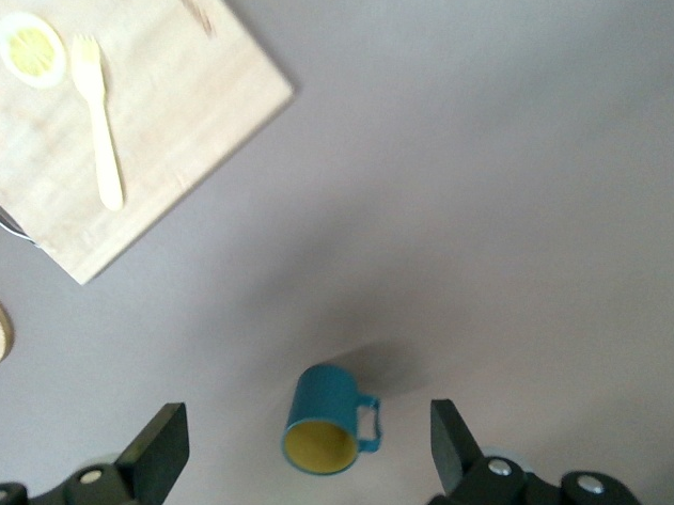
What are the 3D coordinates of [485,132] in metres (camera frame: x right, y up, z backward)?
(0.143, 0.116, -0.398)

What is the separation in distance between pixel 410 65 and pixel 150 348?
1.414ft

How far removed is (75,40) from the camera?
1.230 feet

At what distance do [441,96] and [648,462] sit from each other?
52.1cm

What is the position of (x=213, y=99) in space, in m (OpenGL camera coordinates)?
(-0.117, 0.144, -0.388)

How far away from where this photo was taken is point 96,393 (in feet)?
1.722

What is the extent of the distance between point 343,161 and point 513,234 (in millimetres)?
193

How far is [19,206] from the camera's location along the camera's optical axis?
432 mm

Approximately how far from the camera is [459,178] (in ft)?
1.362

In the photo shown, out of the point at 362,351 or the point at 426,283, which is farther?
the point at 362,351

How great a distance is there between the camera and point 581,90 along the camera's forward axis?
37.8cm

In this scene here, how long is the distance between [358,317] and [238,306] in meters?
0.139

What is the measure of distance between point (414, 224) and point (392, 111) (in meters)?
0.117

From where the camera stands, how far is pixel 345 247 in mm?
449

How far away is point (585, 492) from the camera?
9.2cm

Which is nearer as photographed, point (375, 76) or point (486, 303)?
point (375, 76)

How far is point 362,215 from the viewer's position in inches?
17.15

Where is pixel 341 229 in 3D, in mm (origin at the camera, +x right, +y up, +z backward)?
(5, 25, -442)

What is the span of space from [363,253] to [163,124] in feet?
0.783

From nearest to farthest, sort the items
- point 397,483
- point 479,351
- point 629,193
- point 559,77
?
point 559,77 → point 629,193 → point 479,351 → point 397,483

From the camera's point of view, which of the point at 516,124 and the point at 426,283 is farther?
the point at 426,283

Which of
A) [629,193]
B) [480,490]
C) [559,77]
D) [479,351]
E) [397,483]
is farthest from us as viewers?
[397,483]

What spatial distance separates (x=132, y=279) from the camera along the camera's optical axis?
1.538 feet
